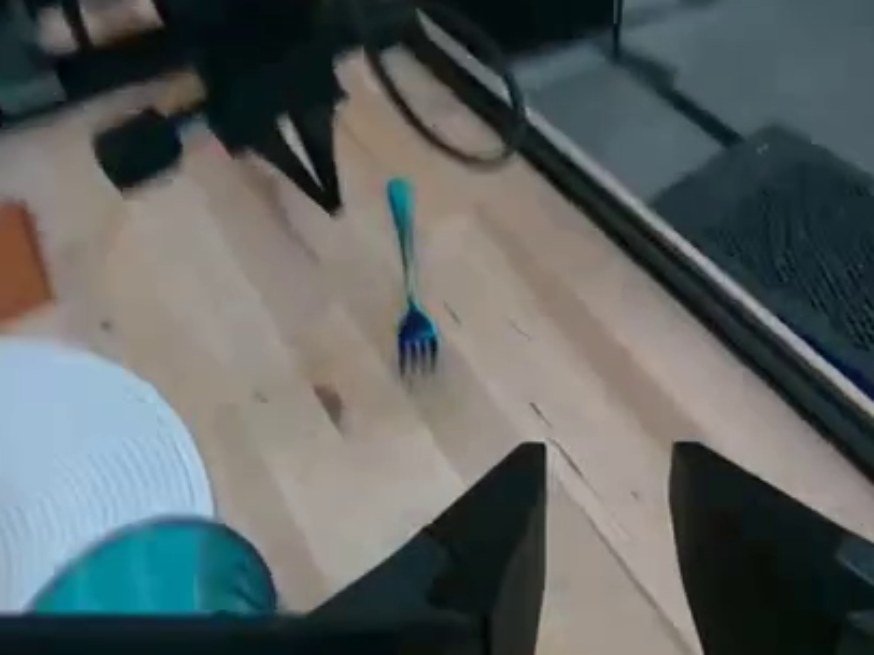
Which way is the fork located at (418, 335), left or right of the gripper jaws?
Left!
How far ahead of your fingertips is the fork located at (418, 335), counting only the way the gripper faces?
32.9 centimeters more.
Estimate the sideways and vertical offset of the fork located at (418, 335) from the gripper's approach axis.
Shift 8.9 centimeters left and 9.7 centimeters down.
